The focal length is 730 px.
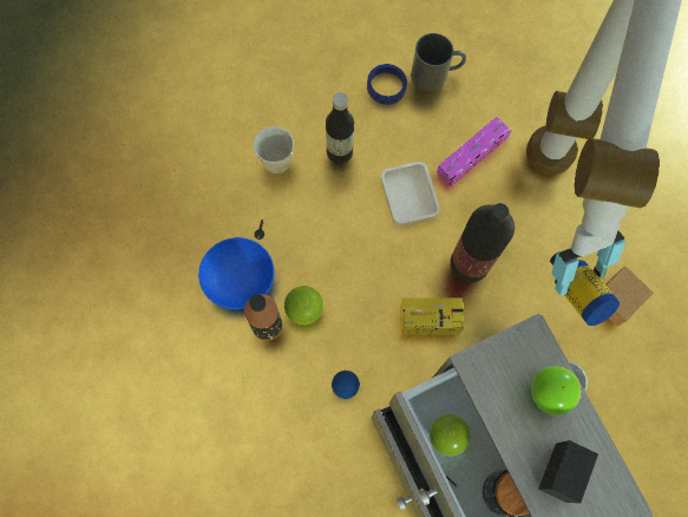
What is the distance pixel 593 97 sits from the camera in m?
1.385

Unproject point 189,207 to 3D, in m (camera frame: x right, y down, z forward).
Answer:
(-0.336, -0.112, 1.613)

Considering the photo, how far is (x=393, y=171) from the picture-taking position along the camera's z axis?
5.353ft

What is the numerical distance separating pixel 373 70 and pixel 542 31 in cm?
43.5

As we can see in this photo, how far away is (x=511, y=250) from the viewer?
5.214 feet

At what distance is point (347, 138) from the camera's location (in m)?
1.542

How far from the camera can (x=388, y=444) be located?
1338 millimetres

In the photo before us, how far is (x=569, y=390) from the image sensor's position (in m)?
1.124

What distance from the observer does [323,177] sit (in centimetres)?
163.7

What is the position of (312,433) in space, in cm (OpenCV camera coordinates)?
(-6.3, 35.2, 146.8)

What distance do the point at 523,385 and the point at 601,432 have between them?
14.6cm

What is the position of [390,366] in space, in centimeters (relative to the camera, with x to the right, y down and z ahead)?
(9.6, 22.4, 151.0)

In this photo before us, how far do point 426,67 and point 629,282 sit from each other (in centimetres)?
64.2

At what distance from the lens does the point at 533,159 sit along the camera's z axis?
162.6cm

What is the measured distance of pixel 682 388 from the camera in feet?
4.921

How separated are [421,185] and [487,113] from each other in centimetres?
24.5

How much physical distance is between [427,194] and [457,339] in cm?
33.2
